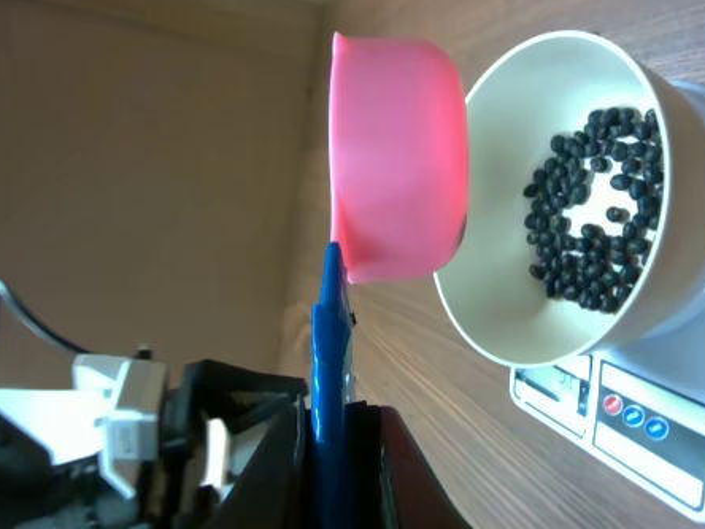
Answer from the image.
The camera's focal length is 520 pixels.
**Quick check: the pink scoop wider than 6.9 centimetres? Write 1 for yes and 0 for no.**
0

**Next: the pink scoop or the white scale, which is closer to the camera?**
The pink scoop

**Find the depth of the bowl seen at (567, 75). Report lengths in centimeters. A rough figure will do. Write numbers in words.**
Twenty-eight centimetres

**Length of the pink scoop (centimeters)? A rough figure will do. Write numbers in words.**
Six centimetres

